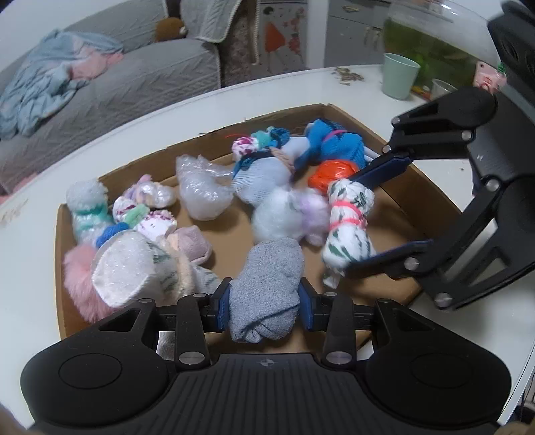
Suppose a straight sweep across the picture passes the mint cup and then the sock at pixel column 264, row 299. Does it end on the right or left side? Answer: left
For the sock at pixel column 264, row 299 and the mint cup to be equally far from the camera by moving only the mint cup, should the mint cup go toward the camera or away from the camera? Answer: toward the camera
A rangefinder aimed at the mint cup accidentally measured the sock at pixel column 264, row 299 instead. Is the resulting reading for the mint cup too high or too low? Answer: too low
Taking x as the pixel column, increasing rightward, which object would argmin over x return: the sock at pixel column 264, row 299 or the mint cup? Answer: the sock
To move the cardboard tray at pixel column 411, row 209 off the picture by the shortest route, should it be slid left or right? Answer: right
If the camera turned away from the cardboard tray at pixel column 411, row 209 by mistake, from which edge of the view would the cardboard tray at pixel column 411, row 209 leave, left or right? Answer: right
